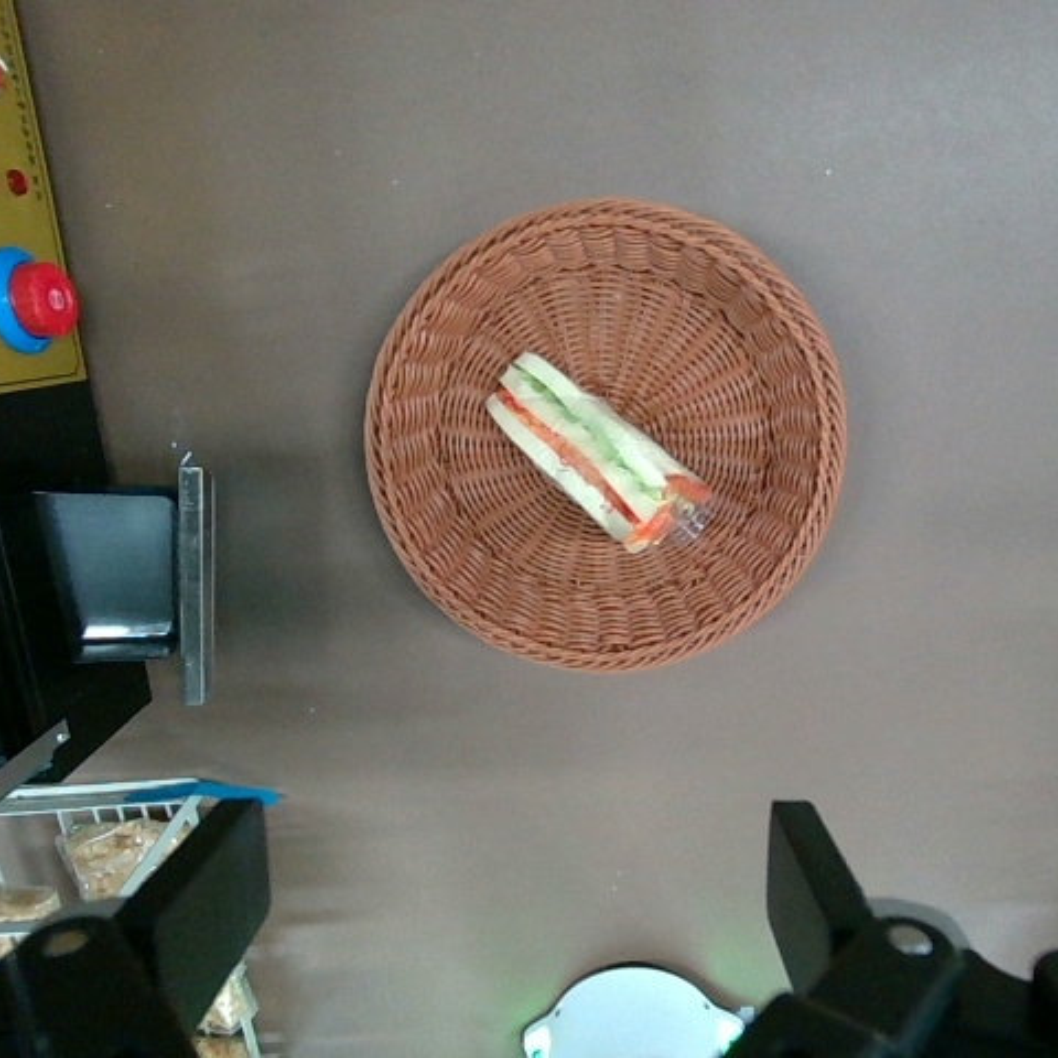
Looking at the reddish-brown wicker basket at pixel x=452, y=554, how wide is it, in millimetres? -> About 293 mm.
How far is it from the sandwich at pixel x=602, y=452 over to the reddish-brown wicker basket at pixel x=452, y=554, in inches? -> About 5.7 in.
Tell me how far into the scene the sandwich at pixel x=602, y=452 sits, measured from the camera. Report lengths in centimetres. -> About 47.9 cm.
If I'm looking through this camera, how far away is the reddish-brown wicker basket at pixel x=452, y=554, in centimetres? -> About 56.9 cm.
